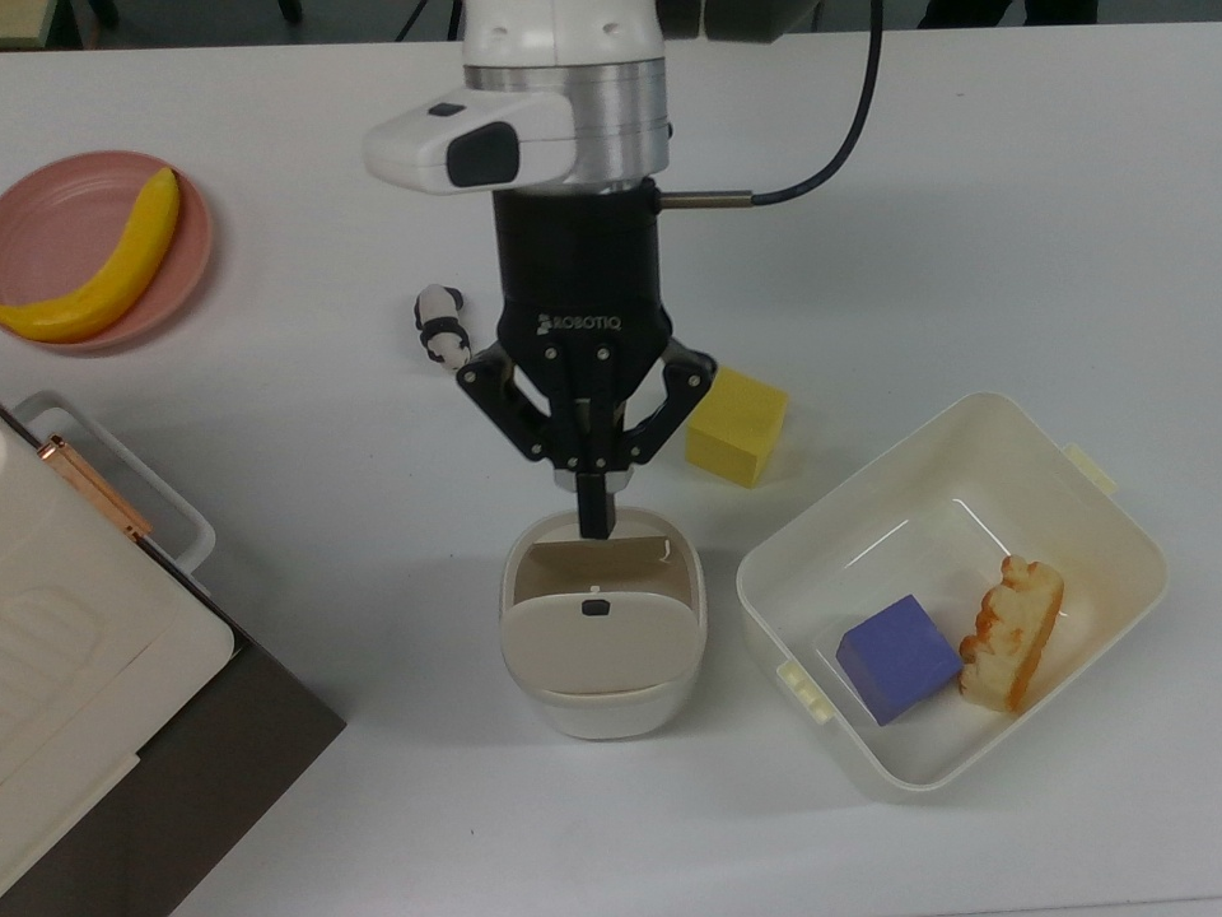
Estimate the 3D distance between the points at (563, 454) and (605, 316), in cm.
7.4
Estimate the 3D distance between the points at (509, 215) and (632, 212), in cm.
5.4
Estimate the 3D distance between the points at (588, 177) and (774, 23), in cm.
14.1
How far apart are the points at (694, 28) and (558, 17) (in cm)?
12.4
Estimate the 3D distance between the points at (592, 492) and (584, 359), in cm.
7.0
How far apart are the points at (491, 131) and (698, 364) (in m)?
0.146
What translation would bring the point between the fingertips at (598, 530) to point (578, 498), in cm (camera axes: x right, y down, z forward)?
-0.9, -1.7, -1.3
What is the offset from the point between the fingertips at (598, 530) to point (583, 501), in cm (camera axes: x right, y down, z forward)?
-0.6, -1.6, -1.8
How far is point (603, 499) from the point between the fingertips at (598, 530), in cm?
2.4
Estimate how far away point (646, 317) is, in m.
0.527
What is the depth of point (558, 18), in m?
0.454
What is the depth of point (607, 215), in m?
0.492
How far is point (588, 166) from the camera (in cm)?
47.5
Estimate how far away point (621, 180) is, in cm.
49.8
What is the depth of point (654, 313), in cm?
52.8
